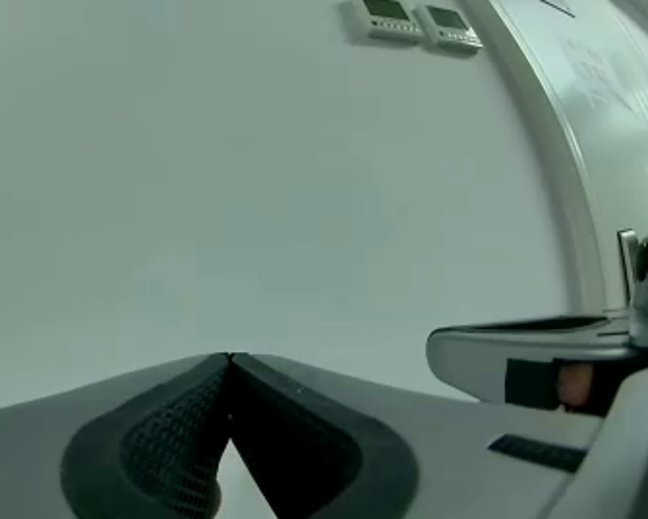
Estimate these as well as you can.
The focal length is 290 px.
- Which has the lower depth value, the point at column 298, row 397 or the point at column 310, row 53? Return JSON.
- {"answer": "point at column 298, row 397"}
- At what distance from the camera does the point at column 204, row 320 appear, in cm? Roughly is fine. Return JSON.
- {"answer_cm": 23}
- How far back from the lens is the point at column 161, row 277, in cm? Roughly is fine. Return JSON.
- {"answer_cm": 22}
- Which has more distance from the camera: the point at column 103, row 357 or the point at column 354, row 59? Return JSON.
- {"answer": "point at column 354, row 59"}
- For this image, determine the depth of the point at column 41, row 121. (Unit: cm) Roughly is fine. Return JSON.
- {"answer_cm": 19}
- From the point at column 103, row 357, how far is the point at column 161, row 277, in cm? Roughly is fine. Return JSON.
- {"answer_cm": 9}
